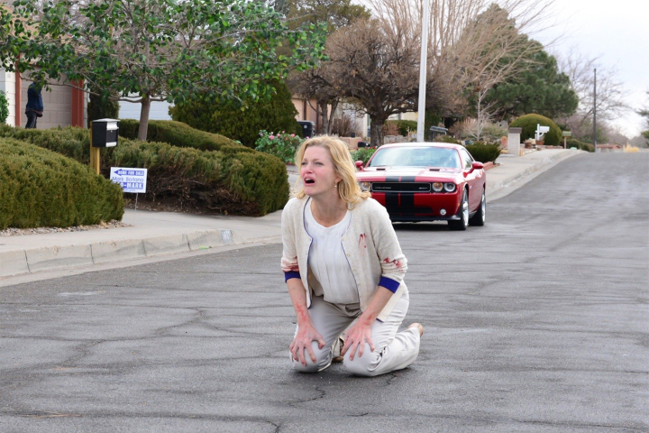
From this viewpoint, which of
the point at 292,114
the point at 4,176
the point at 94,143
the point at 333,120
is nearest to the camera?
the point at 4,176

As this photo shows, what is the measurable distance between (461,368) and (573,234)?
1155 centimetres

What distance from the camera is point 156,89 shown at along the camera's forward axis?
20578 mm

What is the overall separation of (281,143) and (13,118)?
7450 mm

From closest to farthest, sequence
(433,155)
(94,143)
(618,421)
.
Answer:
(618,421) → (94,143) → (433,155)

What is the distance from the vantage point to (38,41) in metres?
19.8

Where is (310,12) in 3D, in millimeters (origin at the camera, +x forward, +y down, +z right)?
(56969, -11565, -791)

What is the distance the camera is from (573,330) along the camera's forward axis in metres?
7.25

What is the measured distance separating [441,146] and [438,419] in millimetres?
13994

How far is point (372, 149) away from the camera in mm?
32781

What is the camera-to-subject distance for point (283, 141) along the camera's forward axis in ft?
95.8

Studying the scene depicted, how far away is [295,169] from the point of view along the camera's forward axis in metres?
29.9

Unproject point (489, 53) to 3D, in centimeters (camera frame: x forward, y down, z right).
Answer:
(4441, -718, 730)

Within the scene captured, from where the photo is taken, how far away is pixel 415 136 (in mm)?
41594

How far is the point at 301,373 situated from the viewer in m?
5.68

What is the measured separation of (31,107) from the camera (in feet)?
76.7

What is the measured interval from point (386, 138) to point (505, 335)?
3677cm

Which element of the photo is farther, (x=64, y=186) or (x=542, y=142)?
(x=542, y=142)

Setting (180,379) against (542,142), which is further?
(542,142)

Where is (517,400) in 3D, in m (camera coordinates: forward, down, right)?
(5.04, 0.92, 0.97)

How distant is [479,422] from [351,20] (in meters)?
52.7

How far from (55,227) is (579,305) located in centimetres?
733
